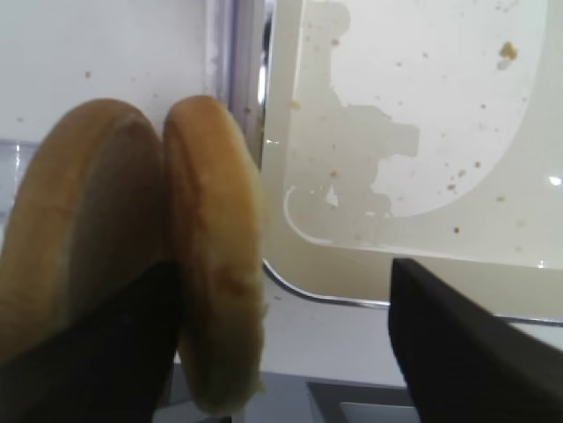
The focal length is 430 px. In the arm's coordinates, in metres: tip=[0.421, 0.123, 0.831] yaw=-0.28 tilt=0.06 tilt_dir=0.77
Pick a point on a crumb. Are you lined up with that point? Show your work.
Crumb: pixel (508, 52)
Where the gripper would land: (280, 220)
Offset right in the image ≈ 0.078 m
Offset up in the image ≈ 0.062 m
Image right, in the arm's axes = (cos(yaw), sin(yaw)) = (cos(-0.28), sin(-0.28)) = (0.961, -0.276)
Image up, in the arm's axes = (-sin(yaw), cos(yaw)) = (0.276, 0.961)
Move = offset right × image right + offset up × image up = 0.078 × (0.961, -0.276) + 0.062 × (0.276, 0.961) = (0.092, 0.038) m
Goal = tip + move = (0.421, 0.123) + (0.092, 0.038) = (0.513, 0.161) m
Distance to move = √(0.092² + 0.038²) = 0.100 m
Lined up (within 0.02 m)? 0.100 ≥ 0.02, so no
